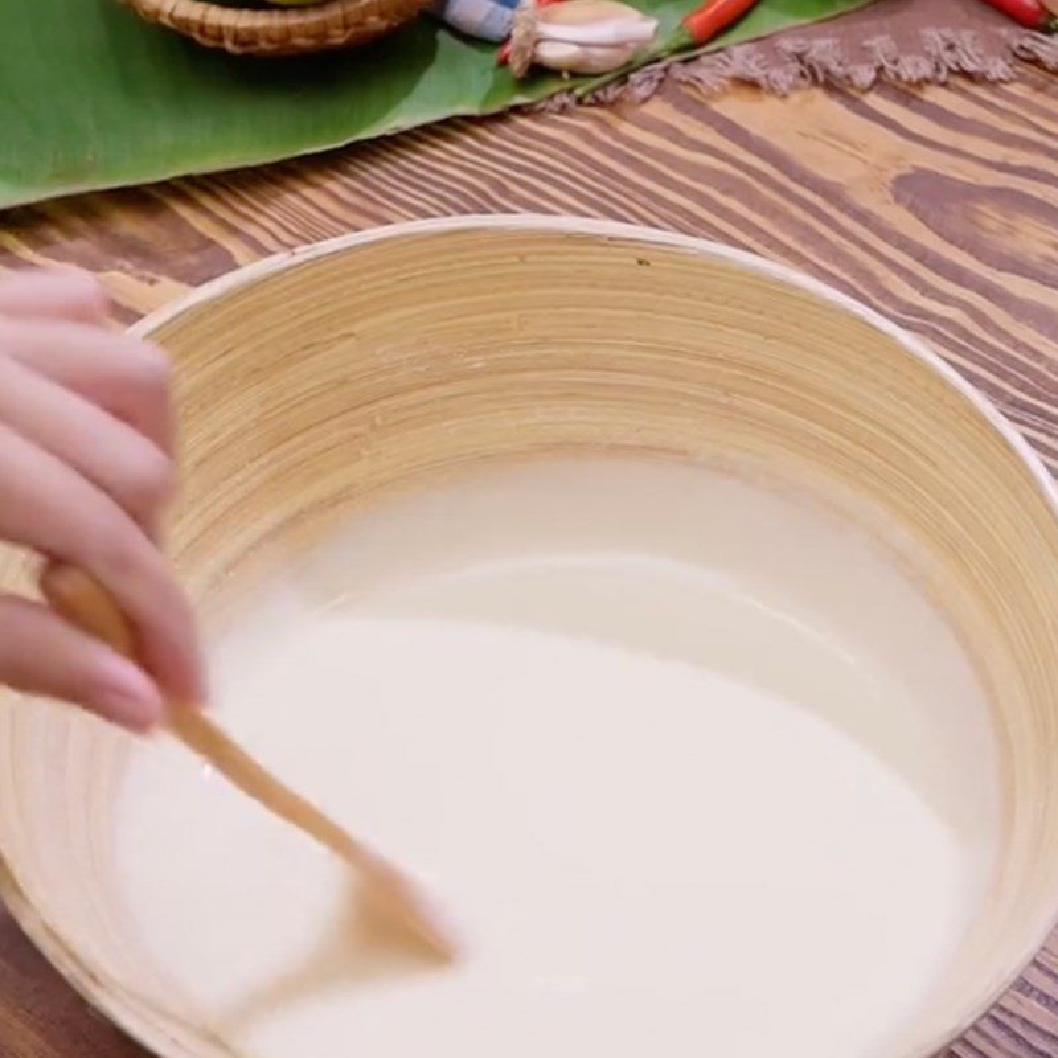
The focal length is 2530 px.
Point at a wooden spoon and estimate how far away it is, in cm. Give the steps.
Pixel: (251, 774)
Endpoints: (45, 571), (454, 956)
Size in pixels = sqrt((454 - 45)**2 + (956 - 571)**2) = 562 px
Physical size ~ 13.5 cm
Distance = focal length * physical size / size in pixels = 2530 * 13.5 / 562 = 60.8 cm
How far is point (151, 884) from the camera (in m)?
0.694
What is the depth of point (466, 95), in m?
0.906
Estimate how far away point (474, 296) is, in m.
0.741
